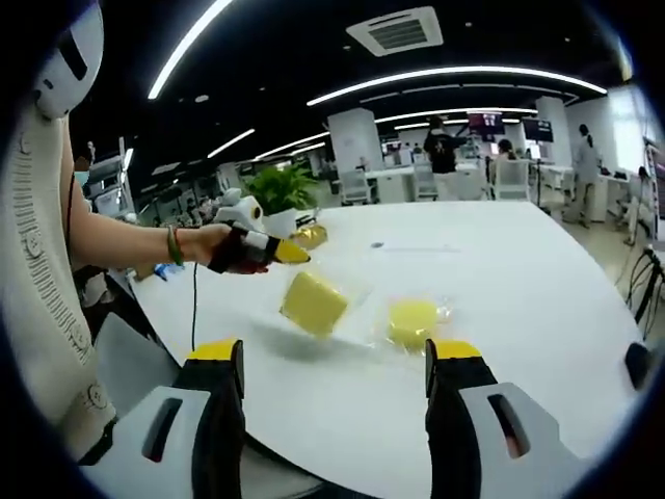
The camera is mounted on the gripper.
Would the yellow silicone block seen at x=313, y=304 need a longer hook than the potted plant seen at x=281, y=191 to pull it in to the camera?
No
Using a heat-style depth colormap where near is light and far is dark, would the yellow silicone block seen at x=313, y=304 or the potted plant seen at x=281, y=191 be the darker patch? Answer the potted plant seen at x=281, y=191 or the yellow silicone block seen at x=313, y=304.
The potted plant
